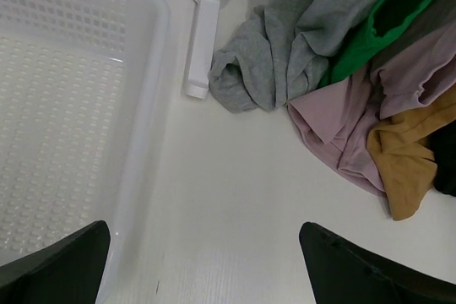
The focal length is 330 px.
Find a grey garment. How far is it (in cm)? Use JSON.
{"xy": [273, 62], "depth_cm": 45.7}
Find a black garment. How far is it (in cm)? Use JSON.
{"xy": [453, 141], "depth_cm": 45.9}
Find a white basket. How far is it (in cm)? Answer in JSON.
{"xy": [50, 62], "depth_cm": 41.7}
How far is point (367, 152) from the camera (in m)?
0.481
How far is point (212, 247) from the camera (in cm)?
41.7
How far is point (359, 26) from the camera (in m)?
0.374
